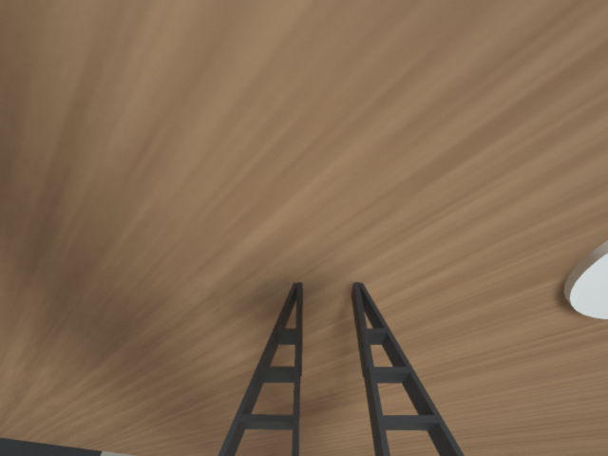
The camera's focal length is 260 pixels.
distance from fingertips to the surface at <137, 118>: 10 cm
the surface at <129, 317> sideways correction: left by 12 cm
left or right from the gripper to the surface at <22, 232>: left
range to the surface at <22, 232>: 11 cm
